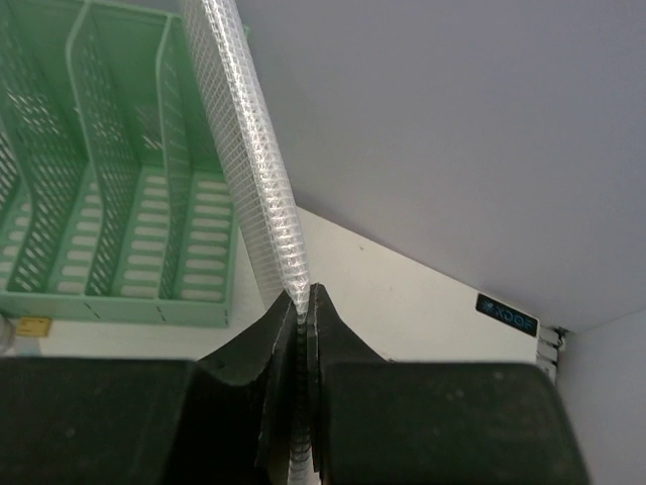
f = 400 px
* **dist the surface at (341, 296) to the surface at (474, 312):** 223 mm.
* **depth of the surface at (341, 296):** 609 mm.
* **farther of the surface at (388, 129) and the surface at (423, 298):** The surface at (423, 298).
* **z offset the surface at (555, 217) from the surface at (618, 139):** 105 mm.
